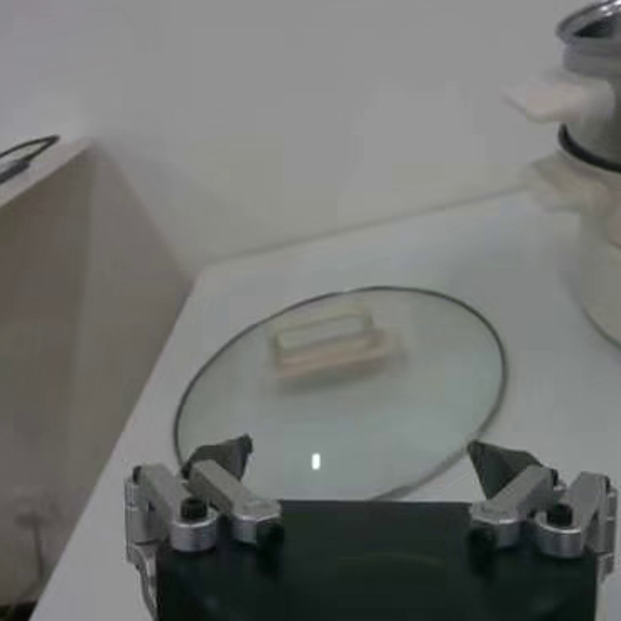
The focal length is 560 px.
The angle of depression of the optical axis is 30°.
